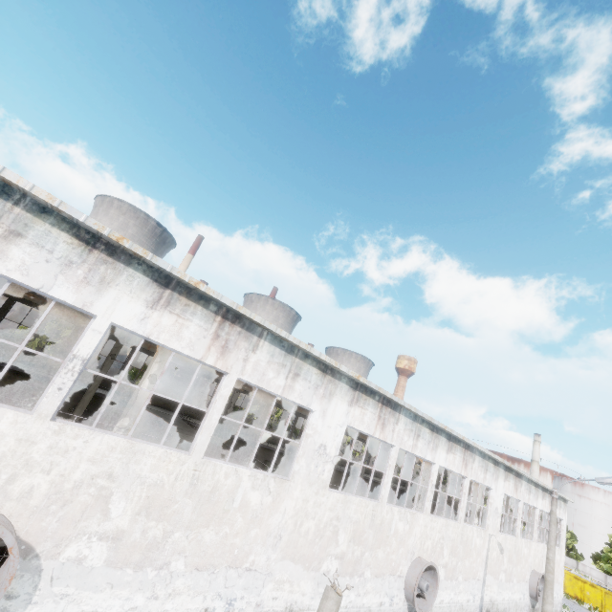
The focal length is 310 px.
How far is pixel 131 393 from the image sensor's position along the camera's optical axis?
79.4 feet

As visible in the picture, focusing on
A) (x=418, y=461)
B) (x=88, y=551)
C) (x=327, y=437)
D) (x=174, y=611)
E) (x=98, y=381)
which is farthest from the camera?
(x=418, y=461)

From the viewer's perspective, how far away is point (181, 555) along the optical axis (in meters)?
8.86

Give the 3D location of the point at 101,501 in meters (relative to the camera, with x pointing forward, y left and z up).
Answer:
(7.80, 5.20, -4.99)

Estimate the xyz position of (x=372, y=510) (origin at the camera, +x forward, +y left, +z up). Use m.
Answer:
(13.87, -3.01, -9.25)

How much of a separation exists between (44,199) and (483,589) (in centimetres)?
2992

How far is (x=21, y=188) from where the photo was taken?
702 centimetres

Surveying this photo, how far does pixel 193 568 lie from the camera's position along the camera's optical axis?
905cm

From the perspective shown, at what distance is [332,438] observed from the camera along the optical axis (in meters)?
12.7

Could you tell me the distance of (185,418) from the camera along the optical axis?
2494 cm

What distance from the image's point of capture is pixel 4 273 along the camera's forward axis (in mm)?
6961

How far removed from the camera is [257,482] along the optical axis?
10484 millimetres

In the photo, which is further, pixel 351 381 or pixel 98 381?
pixel 98 381

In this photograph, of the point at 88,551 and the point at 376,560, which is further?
the point at 376,560

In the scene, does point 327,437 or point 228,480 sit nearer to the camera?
point 228,480

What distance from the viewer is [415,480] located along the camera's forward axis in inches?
1716

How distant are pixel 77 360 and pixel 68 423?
1.57 metres

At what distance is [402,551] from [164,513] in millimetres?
12347

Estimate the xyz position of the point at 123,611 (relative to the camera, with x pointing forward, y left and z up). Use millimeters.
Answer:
(7938, 4725, -7925)

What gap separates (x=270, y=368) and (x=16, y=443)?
6.74 metres

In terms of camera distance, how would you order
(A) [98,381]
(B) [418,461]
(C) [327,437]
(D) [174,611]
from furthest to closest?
(B) [418,461], (A) [98,381], (C) [327,437], (D) [174,611]

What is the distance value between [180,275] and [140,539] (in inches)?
286

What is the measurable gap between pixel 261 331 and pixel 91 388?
1628 cm
